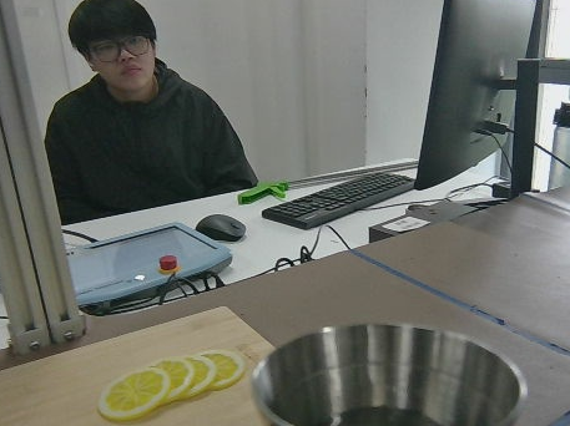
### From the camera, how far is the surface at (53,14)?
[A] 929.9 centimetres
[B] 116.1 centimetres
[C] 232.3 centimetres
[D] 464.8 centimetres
[C] 232.3 centimetres

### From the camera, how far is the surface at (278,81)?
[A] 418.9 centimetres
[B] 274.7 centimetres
[B] 274.7 centimetres

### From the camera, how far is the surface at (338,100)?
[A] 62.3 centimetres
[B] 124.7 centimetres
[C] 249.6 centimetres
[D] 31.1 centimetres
[C] 249.6 centimetres

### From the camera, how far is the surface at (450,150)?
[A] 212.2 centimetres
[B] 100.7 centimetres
[B] 100.7 centimetres

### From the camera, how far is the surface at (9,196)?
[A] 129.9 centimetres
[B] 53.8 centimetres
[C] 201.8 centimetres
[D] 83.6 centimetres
[B] 53.8 centimetres

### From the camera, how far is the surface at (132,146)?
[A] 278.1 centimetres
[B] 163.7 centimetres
[B] 163.7 centimetres

